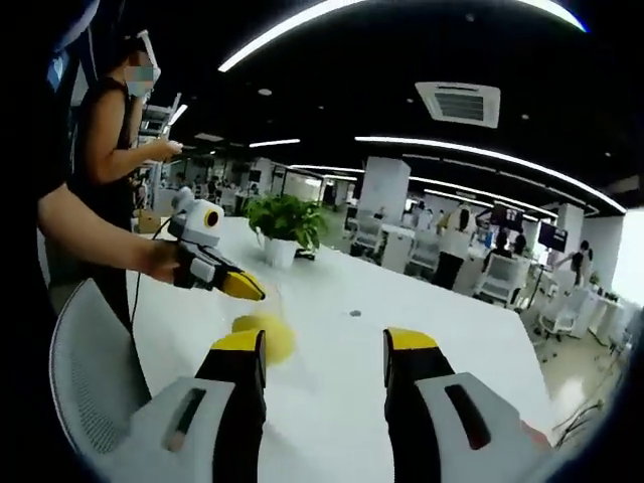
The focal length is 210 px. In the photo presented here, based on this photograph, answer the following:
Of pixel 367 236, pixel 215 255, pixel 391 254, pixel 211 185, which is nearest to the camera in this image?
pixel 215 255

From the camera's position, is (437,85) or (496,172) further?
(496,172)

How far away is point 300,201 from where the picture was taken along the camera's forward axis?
86.8 cm

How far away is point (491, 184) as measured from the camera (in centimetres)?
452.4

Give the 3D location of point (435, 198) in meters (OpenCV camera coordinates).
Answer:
(3.169, -1.094, 5.384)

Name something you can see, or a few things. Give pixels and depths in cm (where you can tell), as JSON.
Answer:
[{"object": "person", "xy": [121, 151]}, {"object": "white table", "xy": [342, 403], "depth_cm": 29.5}, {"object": "yellow silicone block", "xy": [270, 337]}, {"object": "mesh chair", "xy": [91, 382]}, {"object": "potted plant", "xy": [285, 223], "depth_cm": 82.2}]

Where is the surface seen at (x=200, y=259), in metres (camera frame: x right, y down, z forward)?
(-0.150, 0.027, 0.230)

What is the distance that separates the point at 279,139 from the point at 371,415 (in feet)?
19.351

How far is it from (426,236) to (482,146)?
2079mm

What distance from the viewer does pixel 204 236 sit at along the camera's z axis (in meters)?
0.274

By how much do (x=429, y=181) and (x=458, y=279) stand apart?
369.8 centimetres

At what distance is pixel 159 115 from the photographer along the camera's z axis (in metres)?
1.543

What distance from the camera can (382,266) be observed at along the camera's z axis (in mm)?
3282

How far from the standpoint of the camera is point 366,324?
583 mm

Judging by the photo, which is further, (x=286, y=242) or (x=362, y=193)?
(x=362, y=193)

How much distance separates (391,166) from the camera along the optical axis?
5430 millimetres

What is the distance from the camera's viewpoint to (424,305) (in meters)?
0.745

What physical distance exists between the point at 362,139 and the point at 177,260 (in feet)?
15.113
